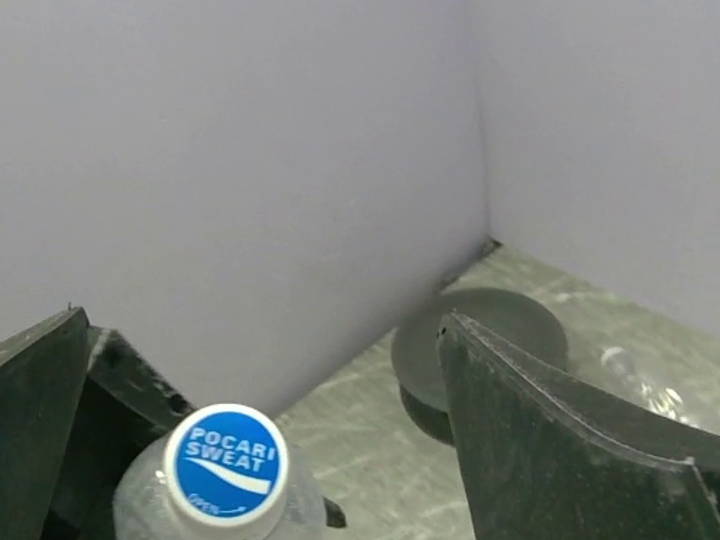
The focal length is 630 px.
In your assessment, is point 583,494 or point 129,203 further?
point 129,203

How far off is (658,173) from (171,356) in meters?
0.586

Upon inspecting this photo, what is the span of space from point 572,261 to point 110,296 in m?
0.618

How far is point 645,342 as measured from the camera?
0.803m

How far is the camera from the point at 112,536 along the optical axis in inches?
9.09

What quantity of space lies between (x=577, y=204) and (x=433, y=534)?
450 millimetres

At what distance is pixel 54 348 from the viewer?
0.123 m

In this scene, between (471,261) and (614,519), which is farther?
(471,261)

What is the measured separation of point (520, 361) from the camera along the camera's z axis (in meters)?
0.112

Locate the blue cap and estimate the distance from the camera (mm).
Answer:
(228, 463), 145 mm

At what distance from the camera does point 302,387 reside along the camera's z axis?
0.864m

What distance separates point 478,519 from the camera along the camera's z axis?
0.123 m

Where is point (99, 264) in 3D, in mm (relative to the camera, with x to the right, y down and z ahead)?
(-265, -6, 612)

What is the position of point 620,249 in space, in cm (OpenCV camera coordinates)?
(32.4, -2.7, 83.3)

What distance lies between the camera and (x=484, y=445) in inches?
4.63

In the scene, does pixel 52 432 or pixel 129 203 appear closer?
pixel 52 432

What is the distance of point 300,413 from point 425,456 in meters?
0.172

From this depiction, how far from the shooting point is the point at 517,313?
0.787m
